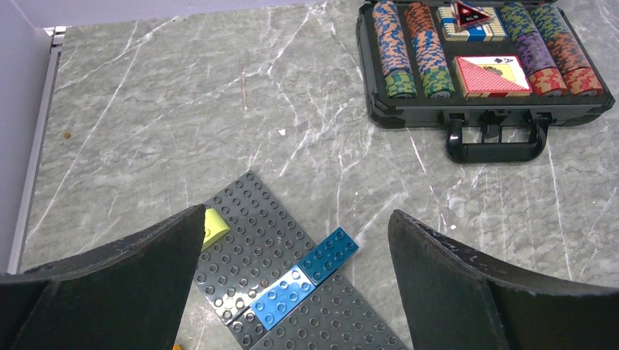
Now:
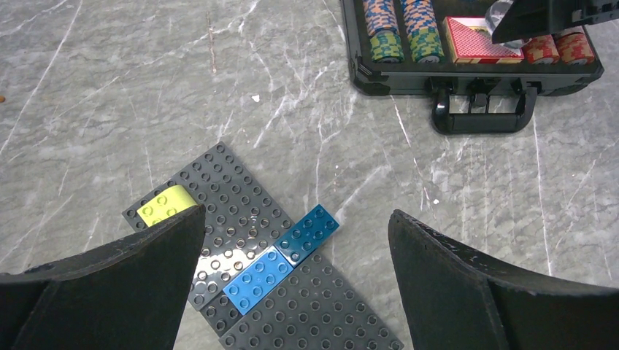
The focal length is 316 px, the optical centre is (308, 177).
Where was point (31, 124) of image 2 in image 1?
[89, 156]
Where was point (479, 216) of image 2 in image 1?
[498, 241]
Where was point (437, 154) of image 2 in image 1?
[453, 182]
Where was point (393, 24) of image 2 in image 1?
[406, 64]
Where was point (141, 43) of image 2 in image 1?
[184, 86]
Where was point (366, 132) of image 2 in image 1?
[383, 161]
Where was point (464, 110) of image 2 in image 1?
[478, 140]
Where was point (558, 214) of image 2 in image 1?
[581, 241]
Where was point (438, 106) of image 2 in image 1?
[451, 137]
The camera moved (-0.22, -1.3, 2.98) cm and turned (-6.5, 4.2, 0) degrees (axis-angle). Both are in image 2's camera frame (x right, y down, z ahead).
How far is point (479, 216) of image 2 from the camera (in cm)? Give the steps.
Match in image 1: (498, 241)
Lens distortion: small
Corrected for the turn = (498, 241) rotated by (6.5, -4.2, 0) degrees = (465, 203)
Shift in x = 465 - 479 = -14 px
Pixels from centre = 465 - 308 = 157 px
Depth = (focal length * move right - pixels from centre * move ahead) / shift = (316 * (-0.22) - 157 * 2.98) / (-14) = (-69.52 - 467.86) / (-14) = -537.38 / (-14) = 38.4 cm
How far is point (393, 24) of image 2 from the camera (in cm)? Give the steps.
Match in image 1: (406, 64)
Lens distortion: small
Corrected for the turn = (406, 64) rotated by (6.5, -4.2, 0) degrees = (385, 24)
Shift in x = 385 - 393 = -8 px, too small to triangulate
Estimated depth ≈ 38.2 cm
